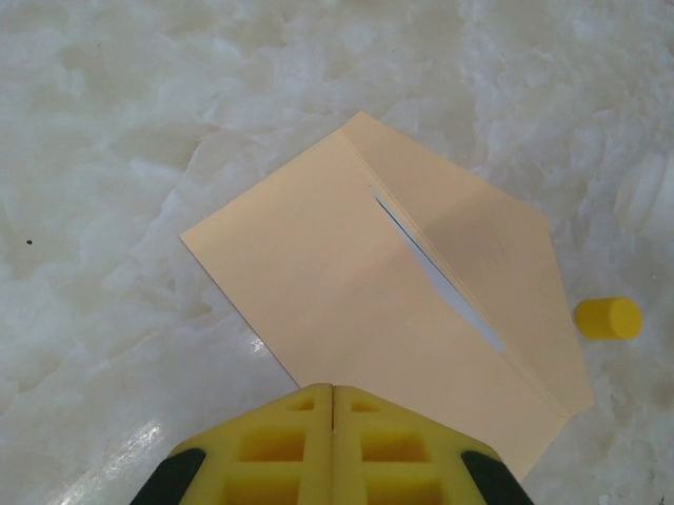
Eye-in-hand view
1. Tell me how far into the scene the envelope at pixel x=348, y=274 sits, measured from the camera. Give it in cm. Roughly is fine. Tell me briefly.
Around 23 centimetres.
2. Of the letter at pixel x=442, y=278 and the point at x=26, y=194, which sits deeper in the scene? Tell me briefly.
The letter at pixel x=442, y=278, by depth.
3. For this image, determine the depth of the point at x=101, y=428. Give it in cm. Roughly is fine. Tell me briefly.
It's roughly 18 centimetres from the lens.
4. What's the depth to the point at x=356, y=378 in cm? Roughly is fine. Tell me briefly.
I'd say 22 centimetres.
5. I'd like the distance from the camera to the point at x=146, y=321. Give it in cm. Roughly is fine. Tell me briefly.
It's about 20 centimetres away.
